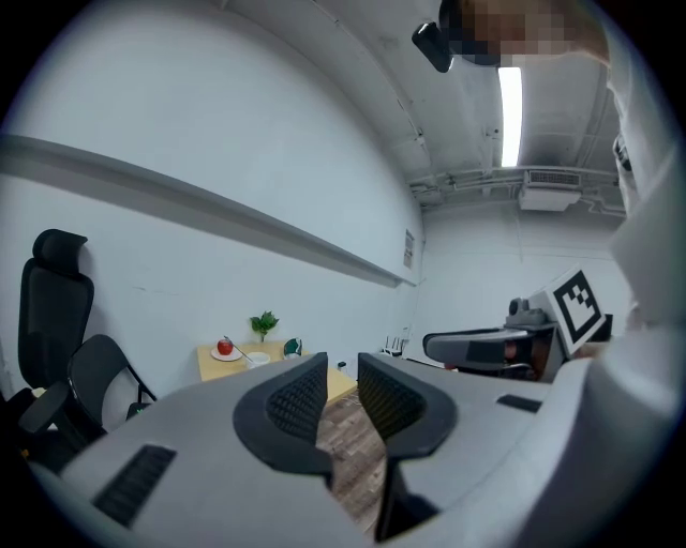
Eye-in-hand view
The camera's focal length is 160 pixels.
| the spot at (345, 340)-the spot at (262, 340) closer to camera | The spot at (262, 340) |
| the spot at (445, 317)-the spot at (285, 209) closer to camera | The spot at (285, 209) |
| the spot at (431, 371)-the spot at (242, 339) closer to camera | The spot at (431, 371) |
| the spot at (431, 371) / the spot at (470, 168) distance | 335.4cm |
| spatial distance the spot at (262, 340) to the spot at (285, 209) | 85.1cm |
